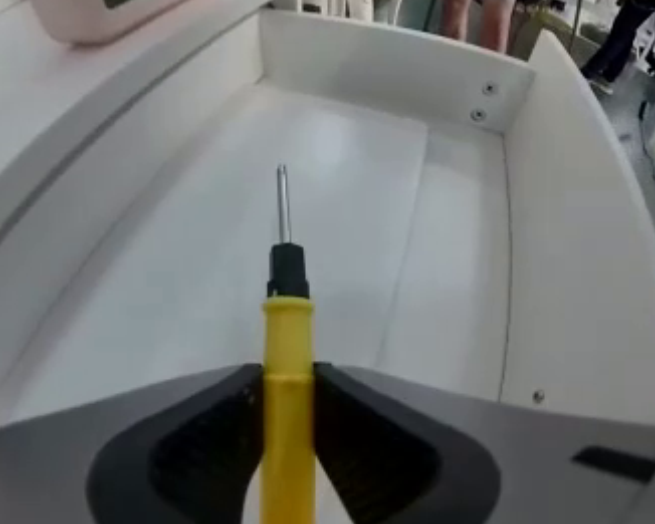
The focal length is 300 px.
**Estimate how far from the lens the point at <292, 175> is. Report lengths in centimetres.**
22.2 cm

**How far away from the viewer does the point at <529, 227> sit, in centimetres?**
20.0 cm

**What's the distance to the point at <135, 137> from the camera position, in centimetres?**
17.7 cm

